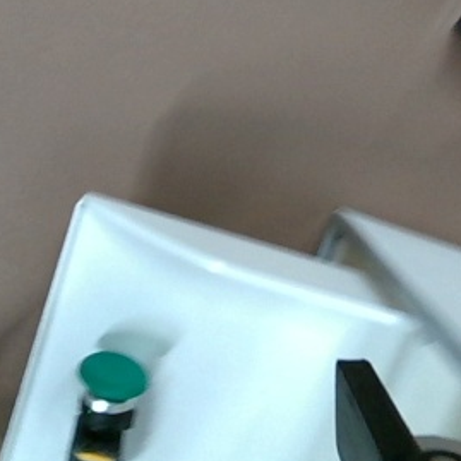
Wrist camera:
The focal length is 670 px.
How much is the width of the green-capped button at pixel (113, 377)?

Roughly 24mm.

